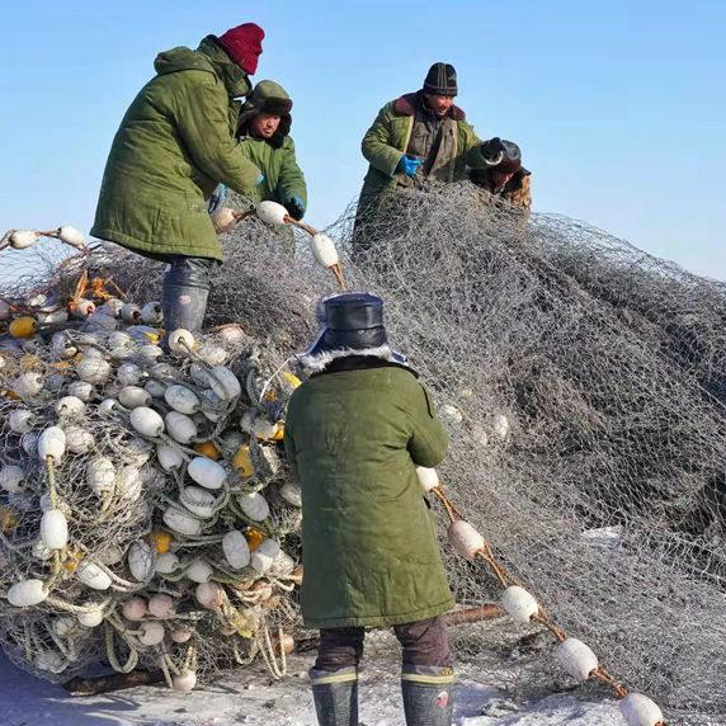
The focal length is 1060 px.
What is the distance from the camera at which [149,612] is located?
4.10 metres

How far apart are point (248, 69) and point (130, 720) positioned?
2785 mm

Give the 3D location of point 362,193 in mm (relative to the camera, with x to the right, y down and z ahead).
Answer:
(-4, -1062, 6662)

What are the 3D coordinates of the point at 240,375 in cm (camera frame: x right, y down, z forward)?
(-46, 5, 399)

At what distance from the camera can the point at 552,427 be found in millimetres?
4894

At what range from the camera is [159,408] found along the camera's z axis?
13.0 ft

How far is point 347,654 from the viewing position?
11.8 feet

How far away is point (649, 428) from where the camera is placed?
493cm

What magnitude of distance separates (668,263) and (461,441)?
198cm

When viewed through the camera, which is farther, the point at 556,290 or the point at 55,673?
the point at 556,290

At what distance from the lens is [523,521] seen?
4304 mm

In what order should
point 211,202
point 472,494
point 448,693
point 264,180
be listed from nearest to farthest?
point 448,693 < point 472,494 < point 211,202 < point 264,180

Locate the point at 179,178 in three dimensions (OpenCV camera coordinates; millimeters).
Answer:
(-785, -791, 4543)

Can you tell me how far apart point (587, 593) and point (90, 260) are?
2.85 m

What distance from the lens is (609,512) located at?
476 centimetres

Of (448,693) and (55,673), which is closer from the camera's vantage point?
(448,693)

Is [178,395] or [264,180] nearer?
[178,395]

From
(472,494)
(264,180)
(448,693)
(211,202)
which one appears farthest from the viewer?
(264,180)

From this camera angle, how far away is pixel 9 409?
159 inches

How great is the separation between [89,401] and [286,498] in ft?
2.72

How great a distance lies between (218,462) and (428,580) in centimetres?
90

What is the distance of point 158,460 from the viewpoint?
12.8 ft

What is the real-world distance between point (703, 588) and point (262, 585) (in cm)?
181
